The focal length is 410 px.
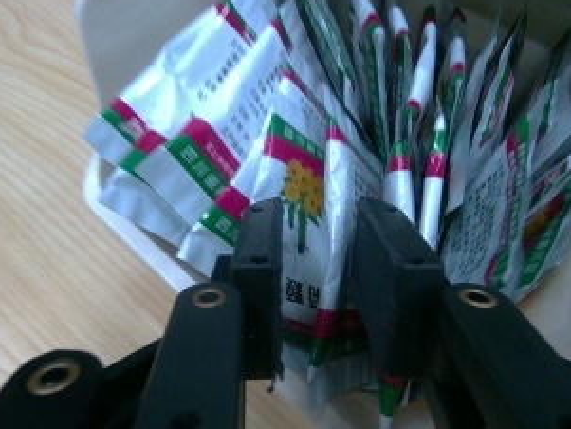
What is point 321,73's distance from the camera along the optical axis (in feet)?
0.454

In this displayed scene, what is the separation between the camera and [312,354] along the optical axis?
101mm

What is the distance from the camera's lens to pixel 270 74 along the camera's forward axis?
127 millimetres

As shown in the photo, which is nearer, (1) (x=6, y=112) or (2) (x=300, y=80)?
(2) (x=300, y=80)

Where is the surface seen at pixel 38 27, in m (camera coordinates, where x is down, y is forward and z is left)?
(-0.127, 0.274, 0.167)

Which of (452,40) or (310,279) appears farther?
(452,40)

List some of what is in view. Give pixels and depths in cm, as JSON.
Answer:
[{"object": "box wall", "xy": [118, 25], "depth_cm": 11.7}]

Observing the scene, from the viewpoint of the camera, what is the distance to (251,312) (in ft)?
0.242

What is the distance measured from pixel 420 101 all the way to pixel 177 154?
6.9cm

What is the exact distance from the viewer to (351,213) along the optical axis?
9.7 cm

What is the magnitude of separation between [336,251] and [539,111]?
0.085 metres

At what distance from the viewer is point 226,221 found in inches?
4.61

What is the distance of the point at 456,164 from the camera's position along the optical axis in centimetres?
12.0

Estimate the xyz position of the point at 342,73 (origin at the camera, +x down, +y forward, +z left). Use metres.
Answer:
(-0.044, 0.128, -0.018)

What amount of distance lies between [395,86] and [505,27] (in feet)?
0.174

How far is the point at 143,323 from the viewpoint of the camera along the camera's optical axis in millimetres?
169

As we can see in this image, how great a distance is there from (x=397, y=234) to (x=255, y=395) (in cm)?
10.9

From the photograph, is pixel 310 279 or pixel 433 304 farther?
pixel 310 279
